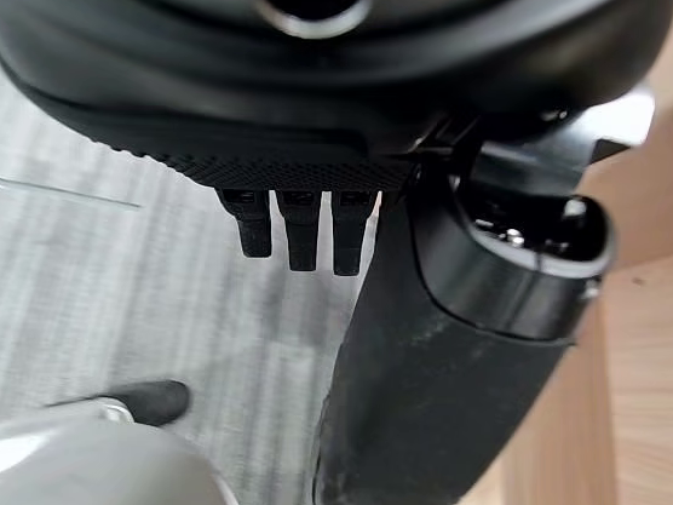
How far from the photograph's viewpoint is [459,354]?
0.06m

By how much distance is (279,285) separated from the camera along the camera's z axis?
0.60 meters

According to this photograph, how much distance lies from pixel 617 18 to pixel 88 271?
2.173 feet

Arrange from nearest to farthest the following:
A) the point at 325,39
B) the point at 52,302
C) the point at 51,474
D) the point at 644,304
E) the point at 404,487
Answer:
the point at 325,39
the point at 404,487
the point at 51,474
the point at 644,304
the point at 52,302

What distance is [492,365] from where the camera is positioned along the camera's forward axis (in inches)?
2.40

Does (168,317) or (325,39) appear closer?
(325,39)

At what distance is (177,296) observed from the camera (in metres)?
0.57

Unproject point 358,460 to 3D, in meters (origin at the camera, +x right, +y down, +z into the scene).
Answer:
(0.005, 0.047, 0.083)

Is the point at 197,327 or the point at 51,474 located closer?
the point at 51,474

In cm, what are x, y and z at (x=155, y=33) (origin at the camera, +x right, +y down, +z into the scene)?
(-2.1, -2.5, 4.2)

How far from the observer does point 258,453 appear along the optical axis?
531 millimetres

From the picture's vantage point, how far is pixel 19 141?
59.5cm

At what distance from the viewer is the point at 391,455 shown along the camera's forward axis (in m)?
0.08

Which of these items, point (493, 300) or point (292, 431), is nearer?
point (493, 300)

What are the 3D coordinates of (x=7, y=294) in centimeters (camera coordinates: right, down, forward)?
(-47.9, 6.2, 53.4)

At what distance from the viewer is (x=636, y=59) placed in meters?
0.05

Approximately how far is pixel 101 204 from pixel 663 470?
847 mm

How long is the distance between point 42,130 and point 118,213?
193mm

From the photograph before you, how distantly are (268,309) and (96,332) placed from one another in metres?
0.25

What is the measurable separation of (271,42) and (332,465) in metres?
0.09

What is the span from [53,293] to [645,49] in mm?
682

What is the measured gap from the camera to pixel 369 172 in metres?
0.07

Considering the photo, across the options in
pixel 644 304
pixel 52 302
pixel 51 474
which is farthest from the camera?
pixel 52 302
